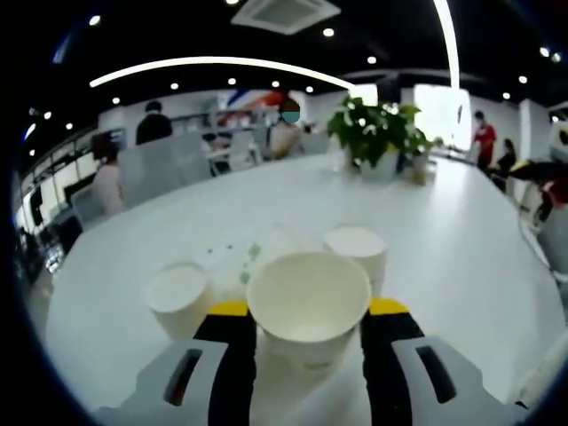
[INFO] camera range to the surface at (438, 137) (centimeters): 302
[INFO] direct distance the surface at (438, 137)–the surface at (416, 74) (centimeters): 180
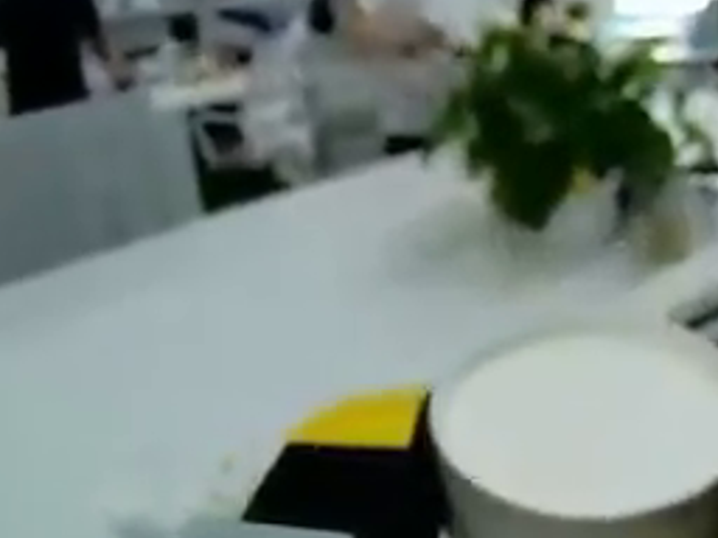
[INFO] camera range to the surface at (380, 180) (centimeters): 124
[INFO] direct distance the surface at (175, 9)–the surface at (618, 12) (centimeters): 457
